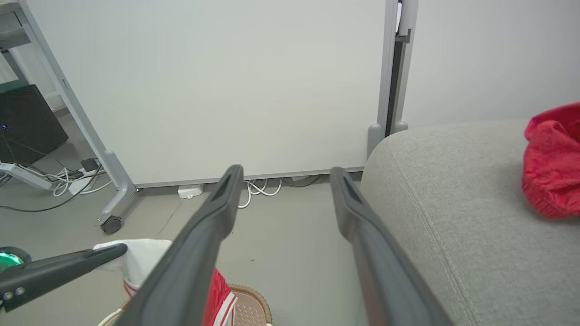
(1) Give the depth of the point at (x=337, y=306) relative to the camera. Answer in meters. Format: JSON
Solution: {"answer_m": 0.491}
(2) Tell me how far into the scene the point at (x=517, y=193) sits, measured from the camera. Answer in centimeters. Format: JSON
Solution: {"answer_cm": 23.5}
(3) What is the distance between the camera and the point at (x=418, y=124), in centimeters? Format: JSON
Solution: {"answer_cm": 69.4}
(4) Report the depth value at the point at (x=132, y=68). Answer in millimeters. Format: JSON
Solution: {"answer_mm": 635}
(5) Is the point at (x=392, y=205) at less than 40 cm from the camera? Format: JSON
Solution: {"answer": true}
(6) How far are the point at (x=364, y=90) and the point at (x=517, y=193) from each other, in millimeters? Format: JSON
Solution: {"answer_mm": 476}
